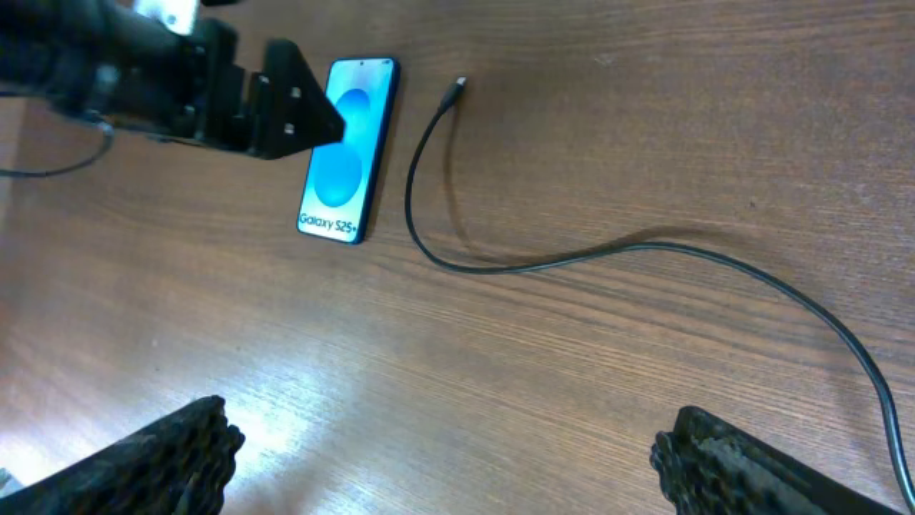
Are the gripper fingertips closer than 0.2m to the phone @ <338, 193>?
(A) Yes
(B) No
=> B
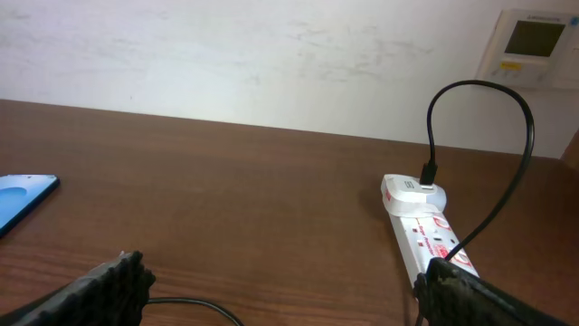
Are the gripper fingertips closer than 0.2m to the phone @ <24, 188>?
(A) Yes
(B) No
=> B
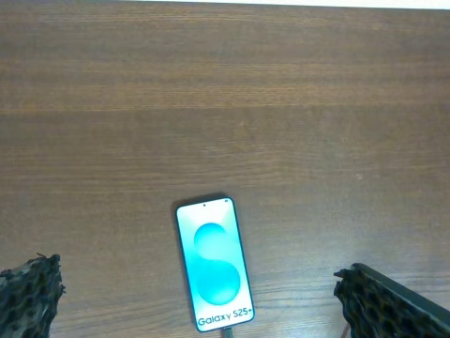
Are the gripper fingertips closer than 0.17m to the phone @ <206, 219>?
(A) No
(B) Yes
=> A
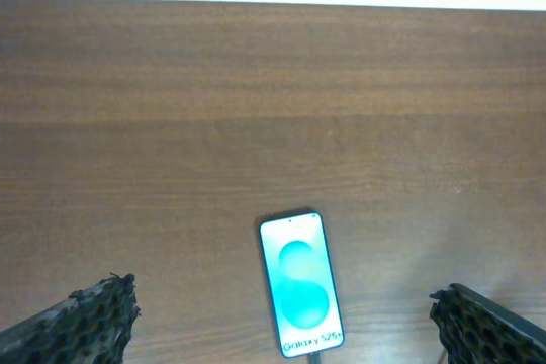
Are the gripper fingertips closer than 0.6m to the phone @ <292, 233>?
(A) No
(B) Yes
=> B
